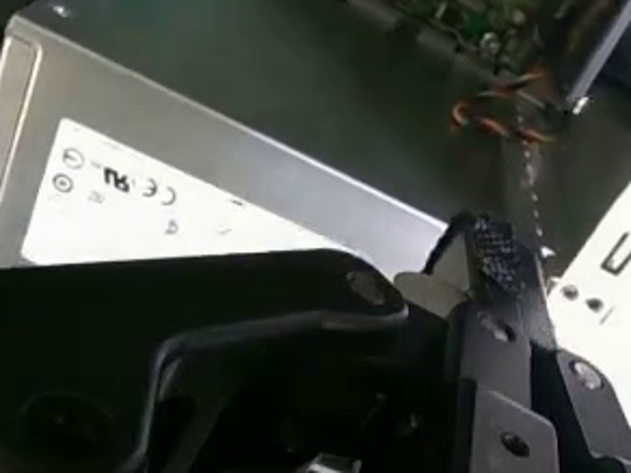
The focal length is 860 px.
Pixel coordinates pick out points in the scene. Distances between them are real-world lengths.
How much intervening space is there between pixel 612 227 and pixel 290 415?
0.377 feet

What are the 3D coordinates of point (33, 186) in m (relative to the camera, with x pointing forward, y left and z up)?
(0.227, 0.069, 0.012)

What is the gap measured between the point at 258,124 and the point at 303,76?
46 millimetres

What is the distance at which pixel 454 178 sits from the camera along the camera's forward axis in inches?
9.49

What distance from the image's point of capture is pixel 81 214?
0.23 m

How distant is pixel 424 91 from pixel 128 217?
11.7 centimetres

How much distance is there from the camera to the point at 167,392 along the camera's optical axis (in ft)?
0.28

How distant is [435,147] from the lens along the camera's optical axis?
255 millimetres

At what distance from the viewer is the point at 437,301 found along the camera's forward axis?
0.424 ft

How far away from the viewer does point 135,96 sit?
21.2 cm

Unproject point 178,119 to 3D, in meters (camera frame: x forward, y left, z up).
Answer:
(0.213, 0.031, 0.027)

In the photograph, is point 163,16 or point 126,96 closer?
point 126,96

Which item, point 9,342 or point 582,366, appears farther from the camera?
point 582,366

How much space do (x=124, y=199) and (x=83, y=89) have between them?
0.03 meters

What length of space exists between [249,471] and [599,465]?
0.04m

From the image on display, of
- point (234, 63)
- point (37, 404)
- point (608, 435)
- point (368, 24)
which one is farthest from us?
point (368, 24)

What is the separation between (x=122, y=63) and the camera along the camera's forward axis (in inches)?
8.30

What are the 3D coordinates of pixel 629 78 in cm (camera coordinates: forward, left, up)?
(19.6, -7.4, 3.8)

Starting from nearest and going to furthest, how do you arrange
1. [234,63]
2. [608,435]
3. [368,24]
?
[608,435] < [234,63] < [368,24]

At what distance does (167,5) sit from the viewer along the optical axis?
254 mm

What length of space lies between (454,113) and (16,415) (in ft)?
0.76

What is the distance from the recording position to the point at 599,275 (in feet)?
0.65

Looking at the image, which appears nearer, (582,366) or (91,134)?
(582,366)
